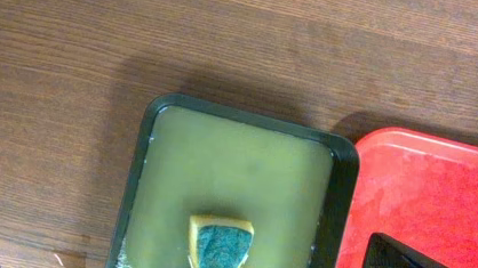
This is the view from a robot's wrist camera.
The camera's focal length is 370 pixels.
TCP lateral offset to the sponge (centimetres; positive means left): -3.1
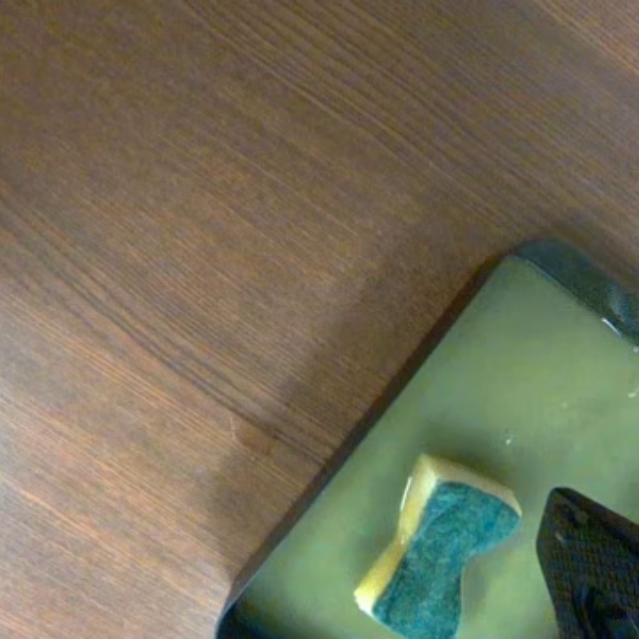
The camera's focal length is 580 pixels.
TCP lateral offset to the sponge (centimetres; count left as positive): -10.2
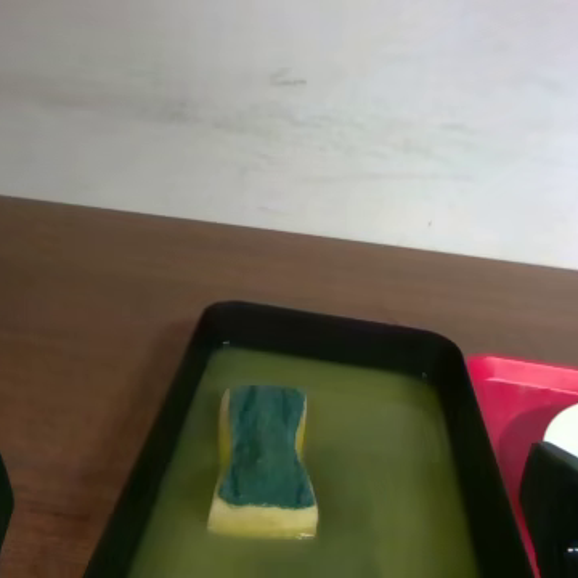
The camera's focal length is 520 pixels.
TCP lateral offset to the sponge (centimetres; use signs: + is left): 0.3
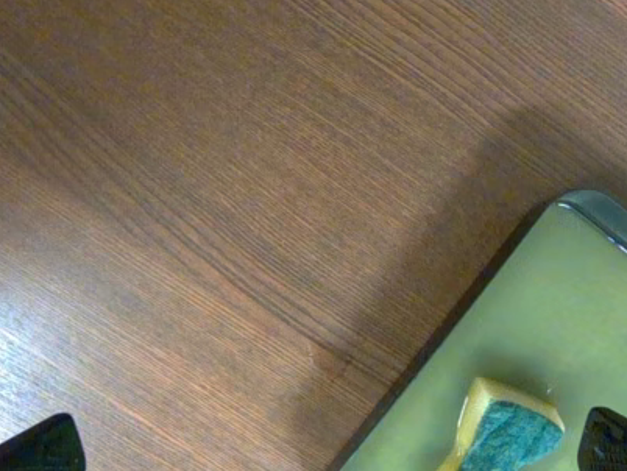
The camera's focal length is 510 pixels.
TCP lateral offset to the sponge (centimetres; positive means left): -10.3
